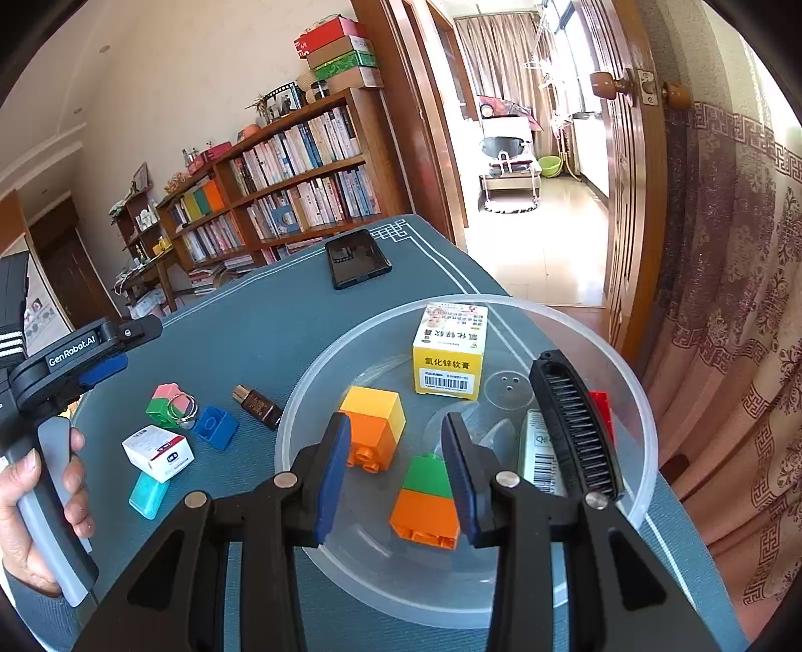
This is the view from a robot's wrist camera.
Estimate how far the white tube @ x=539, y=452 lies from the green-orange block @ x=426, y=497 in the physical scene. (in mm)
63 mm
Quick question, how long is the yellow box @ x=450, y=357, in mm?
63 mm
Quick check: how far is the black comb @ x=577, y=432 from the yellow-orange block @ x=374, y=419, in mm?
110 mm
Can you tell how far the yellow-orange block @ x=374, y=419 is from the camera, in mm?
171 mm
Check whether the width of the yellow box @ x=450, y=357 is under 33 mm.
No
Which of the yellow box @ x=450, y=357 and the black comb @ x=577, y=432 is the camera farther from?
The yellow box
